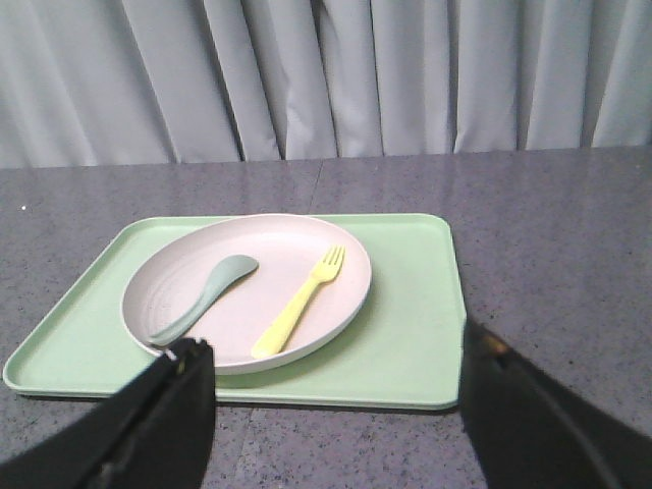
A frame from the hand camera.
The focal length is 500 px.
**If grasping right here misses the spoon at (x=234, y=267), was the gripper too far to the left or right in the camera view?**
Right

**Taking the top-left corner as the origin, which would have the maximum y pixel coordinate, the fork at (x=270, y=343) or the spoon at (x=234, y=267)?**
The fork

